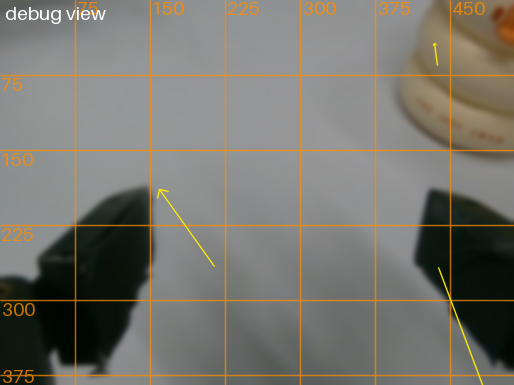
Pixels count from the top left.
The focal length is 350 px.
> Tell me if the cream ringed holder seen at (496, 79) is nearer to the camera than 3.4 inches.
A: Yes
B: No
B
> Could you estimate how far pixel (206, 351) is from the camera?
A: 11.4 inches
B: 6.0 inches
B
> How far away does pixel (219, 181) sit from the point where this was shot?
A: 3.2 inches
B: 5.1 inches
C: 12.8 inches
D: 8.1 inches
D
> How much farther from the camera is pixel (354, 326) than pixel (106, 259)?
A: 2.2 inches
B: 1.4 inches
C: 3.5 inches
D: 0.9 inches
C
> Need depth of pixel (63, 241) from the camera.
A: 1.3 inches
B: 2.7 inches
B
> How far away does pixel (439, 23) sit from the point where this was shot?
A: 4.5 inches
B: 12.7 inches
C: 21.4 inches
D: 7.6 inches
D
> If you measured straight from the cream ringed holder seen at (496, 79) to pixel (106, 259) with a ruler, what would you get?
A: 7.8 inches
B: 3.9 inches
A
